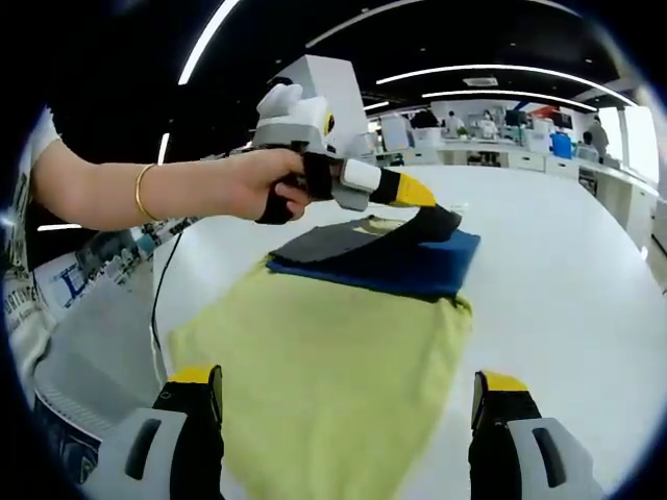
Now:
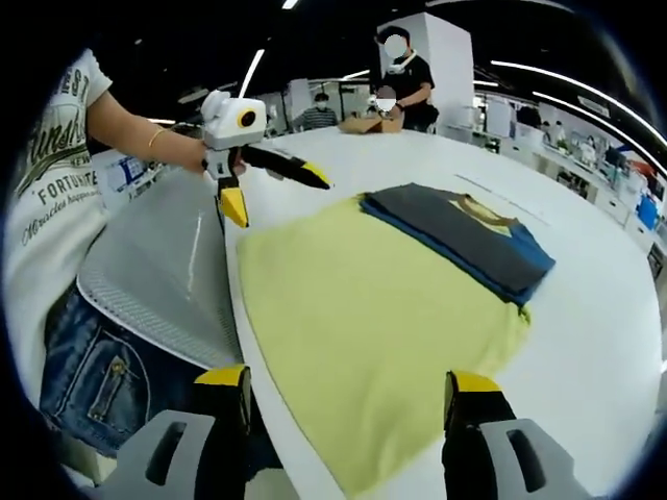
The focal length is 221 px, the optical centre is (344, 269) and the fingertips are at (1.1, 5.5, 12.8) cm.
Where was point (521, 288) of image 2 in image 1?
[448, 279]
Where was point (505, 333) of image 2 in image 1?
[444, 332]
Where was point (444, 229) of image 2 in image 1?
[353, 259]
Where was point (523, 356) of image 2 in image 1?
[473, 345]
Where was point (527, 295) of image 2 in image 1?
[458, 282]
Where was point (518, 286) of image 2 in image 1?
[444, 279]
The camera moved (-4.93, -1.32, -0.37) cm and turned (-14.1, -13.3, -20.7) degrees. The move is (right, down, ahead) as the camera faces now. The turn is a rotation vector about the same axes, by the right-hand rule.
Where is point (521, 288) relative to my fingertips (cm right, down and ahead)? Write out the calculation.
In image 1: (448, 279)
Lens distortion: too large to triangulate
Estimated depth ≈ 20.3 cm
Right of the camera ≈ 21.3 cm
Down from the camera ≈ 2.3 cm
From the fingertips = (right, down, depth) − fingertips = (21.3, 2.3, 20.3) − (1.1, 5.5, 12.8) = (20.2, -3.2, 7.5) cm
Between the fingers? no
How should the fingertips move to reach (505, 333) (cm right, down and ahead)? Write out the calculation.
In image 1: (444, 332)
Lens distortion: too large to triangulate
Estimated depth ≈ 17.4 cm
Right of the camera ≈ 16.4 cm
Down from the camera ≈ 6.6 cm
From the fingertips = (right, down, depth) − fingertips = (16.4, 6.6, 17.4) − (1.1, 5.5, 12.8) = (15.3, 1.1, 4.6) cm
Between the fingers? no
